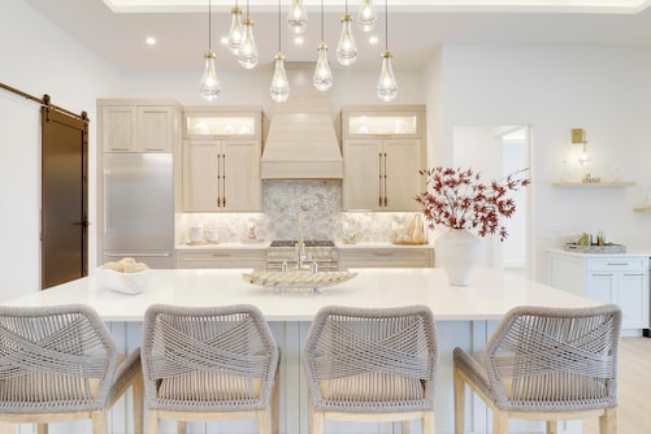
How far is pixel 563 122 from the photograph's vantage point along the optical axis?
473 cm

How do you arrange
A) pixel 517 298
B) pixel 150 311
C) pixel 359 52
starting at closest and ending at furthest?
pixel 150 311
pixel 517 298
pixel 359 52

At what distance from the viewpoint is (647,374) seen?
3463 mm

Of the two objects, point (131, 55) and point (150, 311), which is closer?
point (150, 311)

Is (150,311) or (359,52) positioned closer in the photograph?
(150,311)

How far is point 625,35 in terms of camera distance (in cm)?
449

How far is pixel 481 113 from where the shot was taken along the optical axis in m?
4.62

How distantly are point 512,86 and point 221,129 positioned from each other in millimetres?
3392

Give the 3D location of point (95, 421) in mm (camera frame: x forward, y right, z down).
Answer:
(1560, -873, 775)

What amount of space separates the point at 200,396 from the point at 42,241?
3.06m

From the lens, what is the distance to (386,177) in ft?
16.7

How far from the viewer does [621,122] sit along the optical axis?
188 inches

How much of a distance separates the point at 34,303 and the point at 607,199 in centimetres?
528

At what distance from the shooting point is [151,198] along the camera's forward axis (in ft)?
15.5

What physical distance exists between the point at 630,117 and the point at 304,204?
374cm

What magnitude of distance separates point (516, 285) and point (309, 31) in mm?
3065

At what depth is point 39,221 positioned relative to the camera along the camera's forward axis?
370 cm

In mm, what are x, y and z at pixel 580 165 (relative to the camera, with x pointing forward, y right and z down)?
(4727, 2732, -554)

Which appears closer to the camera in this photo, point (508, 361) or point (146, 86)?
point (508, 361)

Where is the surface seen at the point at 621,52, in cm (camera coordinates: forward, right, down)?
(477, 320, -178)

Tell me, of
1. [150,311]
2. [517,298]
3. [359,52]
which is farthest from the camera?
[359,52]

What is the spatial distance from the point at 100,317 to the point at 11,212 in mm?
2460

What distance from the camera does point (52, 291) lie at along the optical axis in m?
2.15
